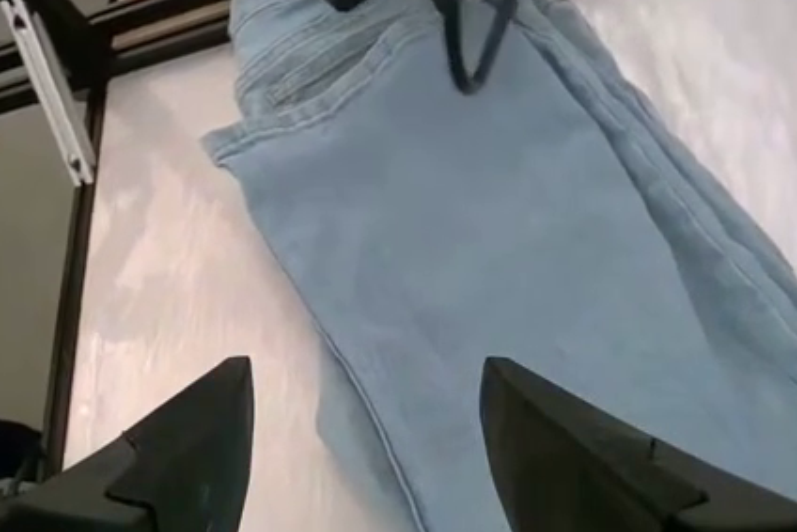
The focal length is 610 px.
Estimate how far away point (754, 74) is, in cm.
36.9
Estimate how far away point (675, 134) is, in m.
0.37
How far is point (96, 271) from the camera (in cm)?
48.0
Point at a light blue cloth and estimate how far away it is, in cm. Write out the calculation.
Position in the image: (499, 222)
Opposite edges: (342, 369), (705, 172)
Apparent size = sqrt((705 - 342)**2 + (369 - 172)**2) = 413 px
Physical size ~ 24.1 cm
Distance from the camera = focal length * physical size / apparent size = 610 * 24.1 / 413 = 35.6 cm
